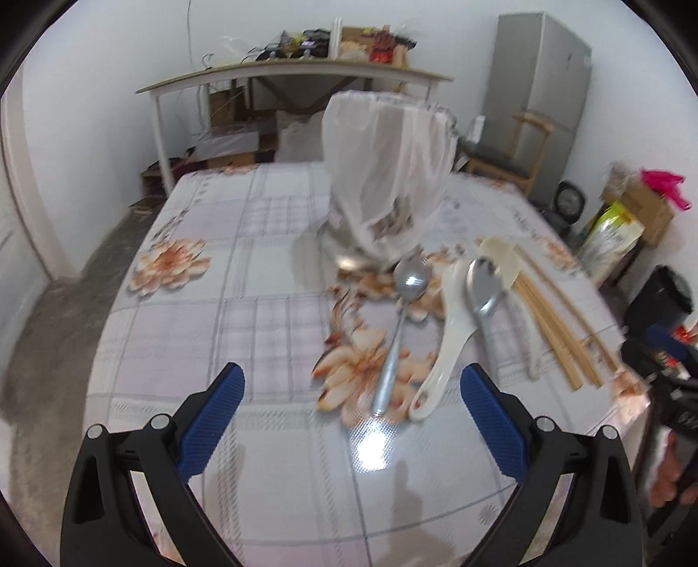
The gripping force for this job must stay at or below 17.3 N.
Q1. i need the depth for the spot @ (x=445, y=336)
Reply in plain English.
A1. Its depth is about 8.0 inches.

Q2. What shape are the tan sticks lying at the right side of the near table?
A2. Long, thin and straight

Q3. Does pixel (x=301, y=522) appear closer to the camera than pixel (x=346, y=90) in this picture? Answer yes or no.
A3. Yes

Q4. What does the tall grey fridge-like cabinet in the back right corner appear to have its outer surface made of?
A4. Its outer surface appears to be made of metal.

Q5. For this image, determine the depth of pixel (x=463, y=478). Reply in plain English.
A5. About 5.5 inches from the camera.

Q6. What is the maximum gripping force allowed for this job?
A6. The maximum gripping force allowed is 17.3 N.

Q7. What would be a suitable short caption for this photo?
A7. Robot gripper above a table of utensils

